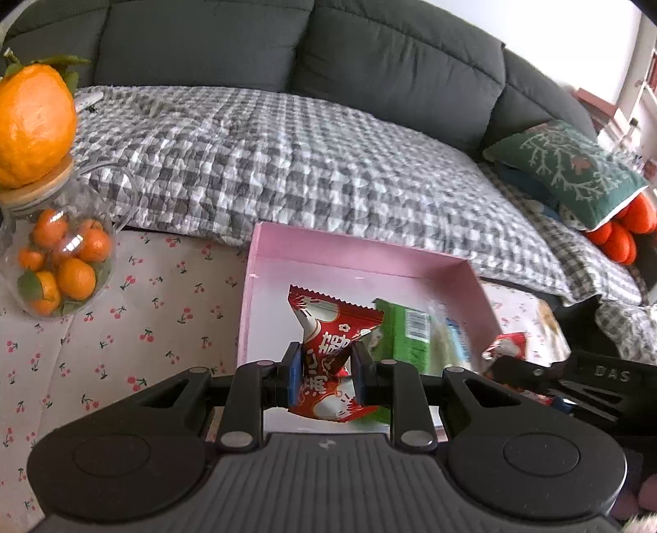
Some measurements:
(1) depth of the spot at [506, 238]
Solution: 41.3 centimetres.
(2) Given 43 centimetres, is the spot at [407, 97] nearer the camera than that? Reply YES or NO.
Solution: NO.
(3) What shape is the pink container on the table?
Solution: A shallow open rectangle
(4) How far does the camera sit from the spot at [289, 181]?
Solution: 32.9 centimetres.
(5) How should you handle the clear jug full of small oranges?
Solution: Keep it upright and grip it gently but securely, because it may be breakable and the fruit could spill out.
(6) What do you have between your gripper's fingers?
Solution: A shiny red snack packet is between the gripper's fingers.
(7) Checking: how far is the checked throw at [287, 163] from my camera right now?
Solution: 34.1 centimetres.
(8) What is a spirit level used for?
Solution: It is used to check whether a surface is perfectly horizontal or vertical.
